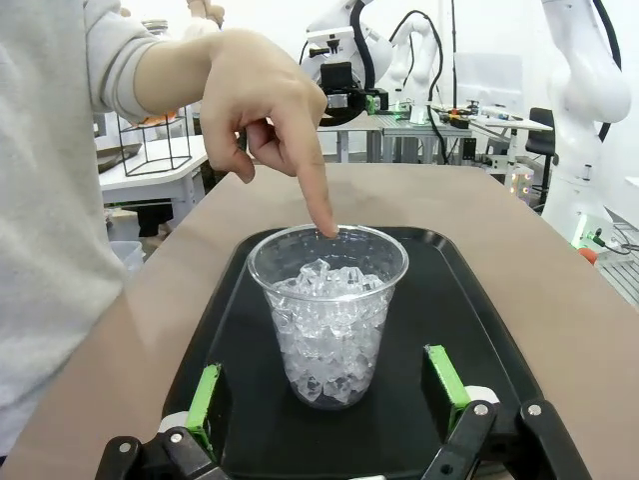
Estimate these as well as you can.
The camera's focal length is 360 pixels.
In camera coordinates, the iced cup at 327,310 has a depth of 18.5 centimeters.
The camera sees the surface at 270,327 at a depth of 31.2 centimeters.
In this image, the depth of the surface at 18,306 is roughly 22.8 centimeters.
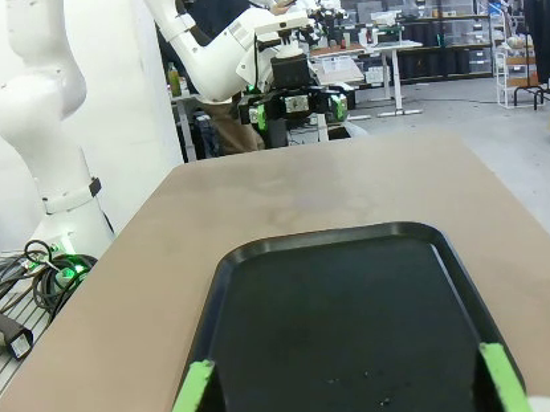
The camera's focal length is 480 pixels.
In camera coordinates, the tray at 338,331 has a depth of 42.5 centimeters.
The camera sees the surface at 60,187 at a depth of 84.9 centimeters.
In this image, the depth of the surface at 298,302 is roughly 48.1 centimeters.
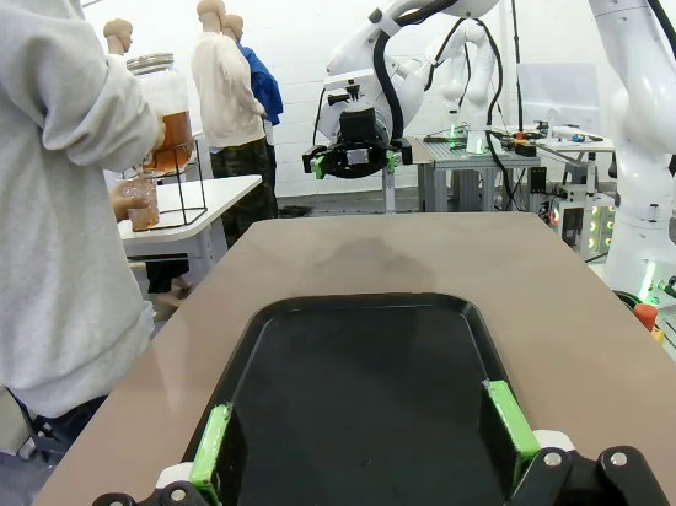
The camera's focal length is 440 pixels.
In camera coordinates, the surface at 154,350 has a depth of 46.9 centimeters.
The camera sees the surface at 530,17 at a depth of 334.0 centimeters.
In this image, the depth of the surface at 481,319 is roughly 46.2 centimeters.
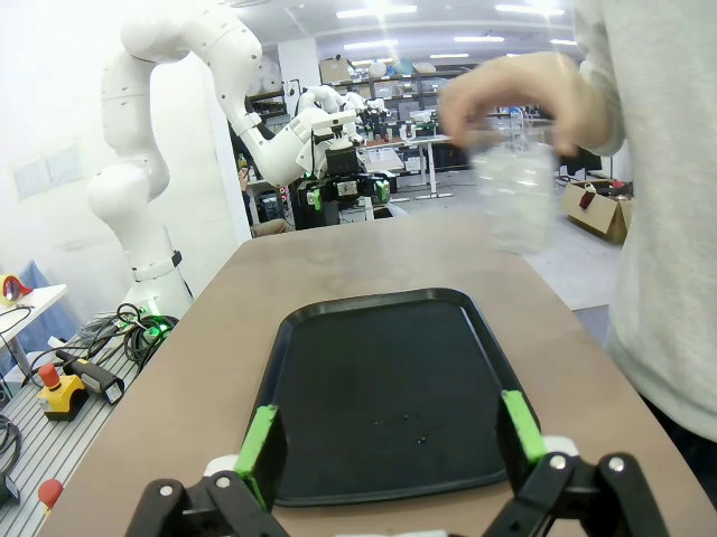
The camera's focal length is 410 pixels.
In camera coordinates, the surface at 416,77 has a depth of 537.6 centimeters.
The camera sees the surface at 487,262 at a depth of 66.0 centimeters.
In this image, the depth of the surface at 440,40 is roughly 530.3 centimeters.
